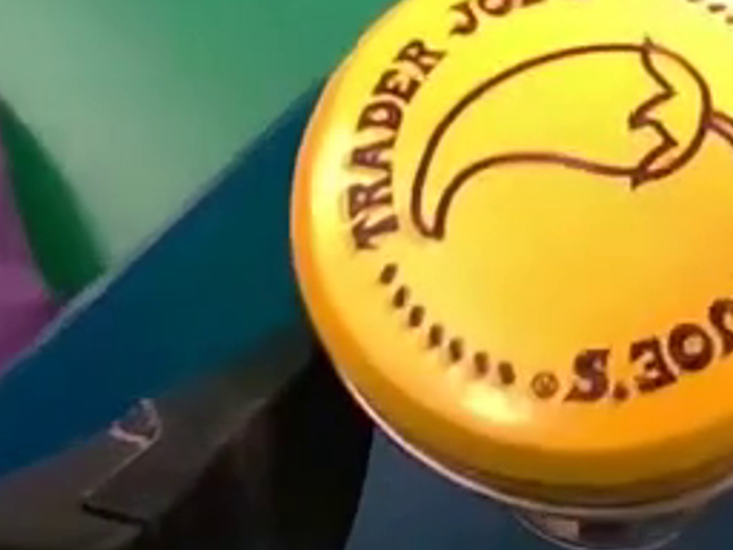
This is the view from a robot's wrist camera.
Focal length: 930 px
Q1. How far from the camera would you say the spot at pixel column 637, row 310 is?
(1) 6.8cm
(2) 14.6cm
(3) 3.1cm
(4) 1.4cm
A1. 1

Q2. How far is the spot at pixel column 628, row 78 away from the spot at pixel column 502, row 316?
(1) 3.3cm
(2) 2.3cm
(3) 4.8cm
(4) 7.1cm
A2. 2

Q3. Order the spot at pixel column 502, row 316 and the spot at pixel column 153, row 247 by distance to the camera: which is closest?
(1) the spot at pixel column 153, row 247
(2) the spot at pixel column 502, row 316
A3. 2

Q4. What is the distance between the camera and the spot at pixel column 127, row 456?
(1) 11.3cm
(2) 7.2cm
(3) 17.8cm
A4. 2

Q5. Which object, the spot at pixel column 261, row 67 or the spot at pixel column 539, row 445, has more distance to the camera?
(1) the spot at pixel column 261, row 67
(2) the spot at pixel column 539, row 445
A5. 1

Q6. Depth estimate for the spot at pixel column 628, row 78, please.
(1) 3.5cm
(2) 7.4cm
(3) 15.4cm
A6. 2

